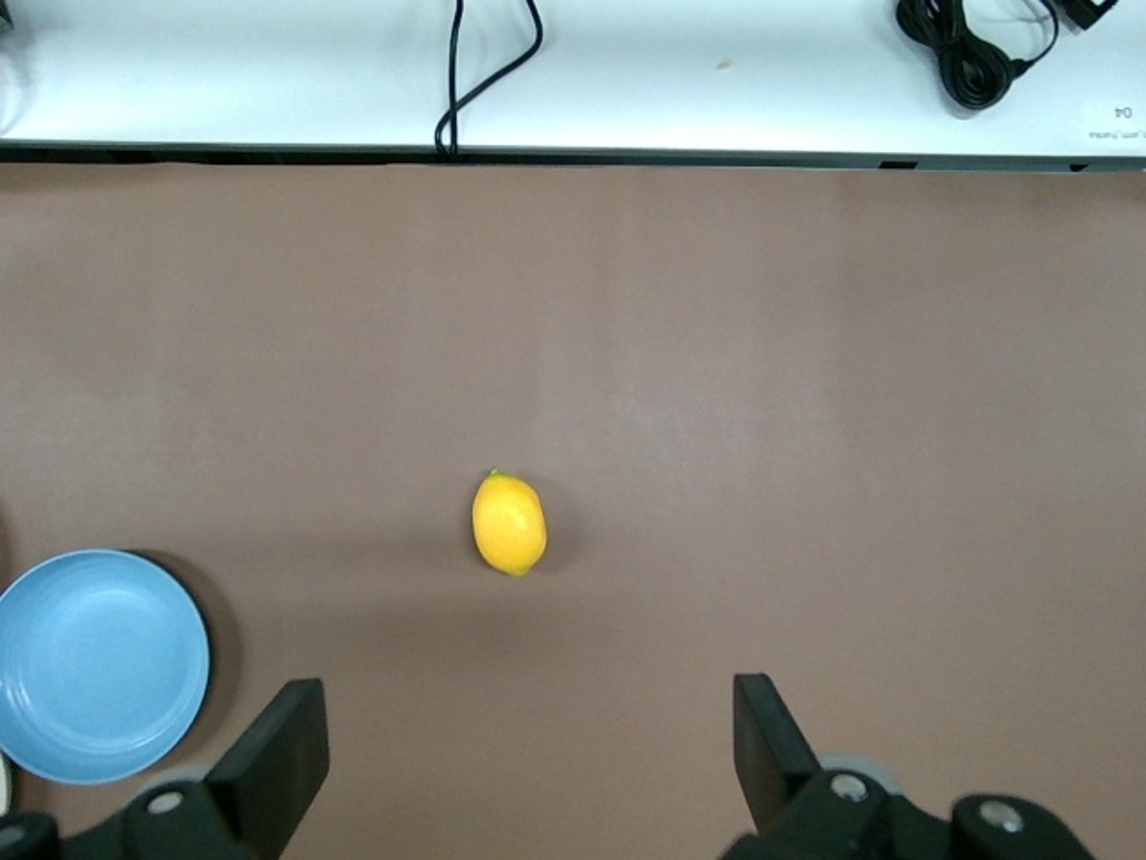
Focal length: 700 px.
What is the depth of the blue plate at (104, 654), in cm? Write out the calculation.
Actual size ≈ 19.7 cm
Edge pixels: (104, 550), (104, 782)
Apparent size = 782 - 550 = 232 px
Distance from the camera = focal length × actual size / apparent size = 700 × 19.7 / 232 = 59.4 cm
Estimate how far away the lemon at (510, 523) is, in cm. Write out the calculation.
Actual size ≈ 8.2 cm
Edge pixels: (510, 475), (510, 574)
Apparent size = 574 - 475 = 99 px
Distance from the camera = focal length × actual size / apparent size = 700 × 8.2 / 99 = 58.0 cm
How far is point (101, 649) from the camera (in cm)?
60.7
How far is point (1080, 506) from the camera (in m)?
0.63
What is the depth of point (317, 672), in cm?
61.6
